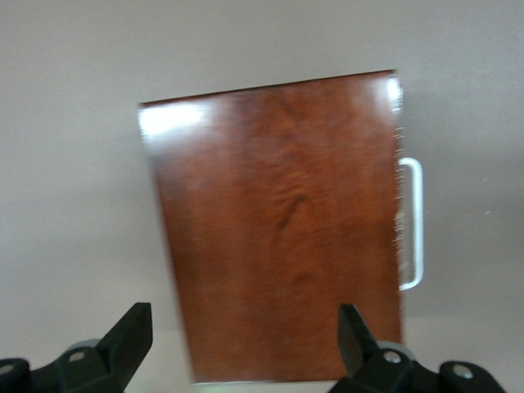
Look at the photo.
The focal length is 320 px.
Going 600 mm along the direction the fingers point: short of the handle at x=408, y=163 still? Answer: no
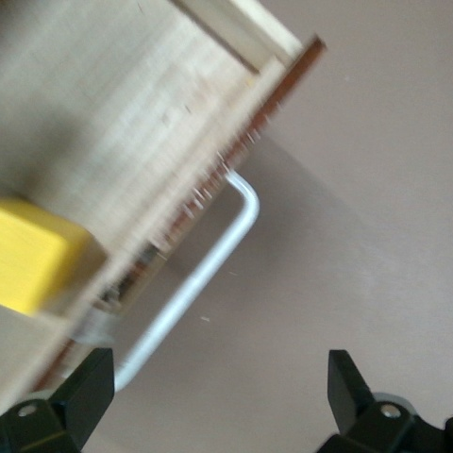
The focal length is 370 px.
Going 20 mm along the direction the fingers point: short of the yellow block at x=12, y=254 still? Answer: yes
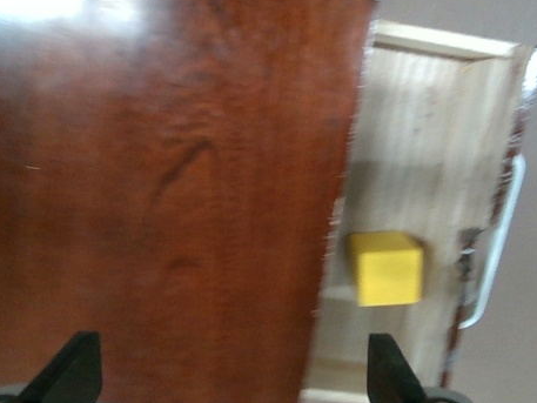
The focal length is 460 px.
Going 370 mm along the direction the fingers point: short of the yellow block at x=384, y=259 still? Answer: no
